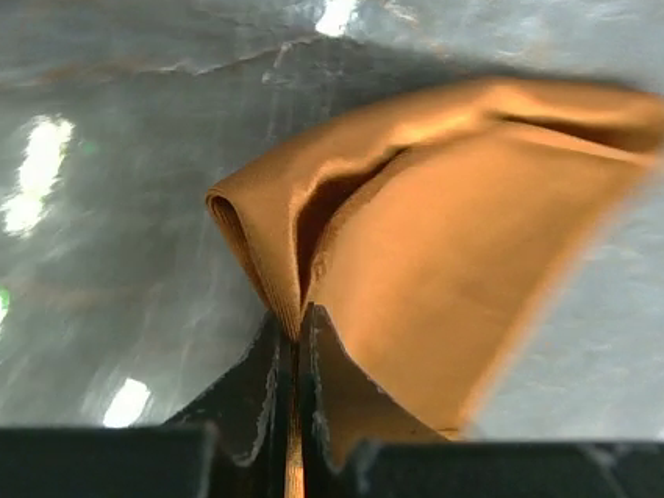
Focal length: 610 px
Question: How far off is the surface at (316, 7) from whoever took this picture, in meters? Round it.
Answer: That's 0.17m.

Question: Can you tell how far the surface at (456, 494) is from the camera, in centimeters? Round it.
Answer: About 3cm.

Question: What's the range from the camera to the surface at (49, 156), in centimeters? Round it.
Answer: About 15cm from the camera.

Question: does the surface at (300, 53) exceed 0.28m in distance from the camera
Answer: No

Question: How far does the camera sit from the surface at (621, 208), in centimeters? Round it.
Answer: I'd say 33cm.

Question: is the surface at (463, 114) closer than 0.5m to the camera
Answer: Yes

